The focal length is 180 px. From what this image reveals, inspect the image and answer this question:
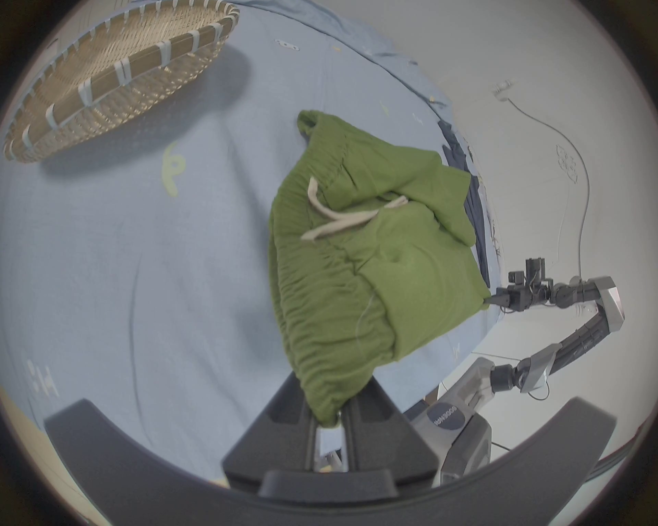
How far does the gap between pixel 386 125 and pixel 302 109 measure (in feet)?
0.636

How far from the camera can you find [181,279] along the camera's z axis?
100 mm

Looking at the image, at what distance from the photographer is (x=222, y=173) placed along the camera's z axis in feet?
0.405

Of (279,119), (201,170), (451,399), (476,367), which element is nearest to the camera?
(201,170)

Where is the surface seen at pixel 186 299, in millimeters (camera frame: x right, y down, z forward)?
(-99, 25, 100)

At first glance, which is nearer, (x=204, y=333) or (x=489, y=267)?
(x=204, y=333)

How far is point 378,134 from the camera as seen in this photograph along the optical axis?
0.255m

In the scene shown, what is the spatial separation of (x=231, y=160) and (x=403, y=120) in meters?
0.429

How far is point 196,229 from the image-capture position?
11.0 centimetres

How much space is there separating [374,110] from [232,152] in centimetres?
29.8

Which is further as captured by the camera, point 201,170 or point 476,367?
point 476,367

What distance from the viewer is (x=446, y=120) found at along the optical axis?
0.594m

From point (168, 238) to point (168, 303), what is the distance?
0.046m

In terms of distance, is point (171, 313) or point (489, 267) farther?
point (489, 267)

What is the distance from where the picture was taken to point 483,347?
48.4 cm

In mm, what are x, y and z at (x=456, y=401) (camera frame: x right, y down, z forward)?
(258, 283, 254)

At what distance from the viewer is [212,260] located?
114mm

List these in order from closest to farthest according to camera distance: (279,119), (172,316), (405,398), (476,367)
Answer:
(172,316) < (279,119) < (405,398) < (476,367)

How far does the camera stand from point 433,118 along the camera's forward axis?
529 millimetres

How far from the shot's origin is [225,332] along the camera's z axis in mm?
111

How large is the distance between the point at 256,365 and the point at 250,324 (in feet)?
0.106

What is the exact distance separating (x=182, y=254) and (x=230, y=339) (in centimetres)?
7.0

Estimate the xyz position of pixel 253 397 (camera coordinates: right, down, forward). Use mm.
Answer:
(-59, 104, 111)
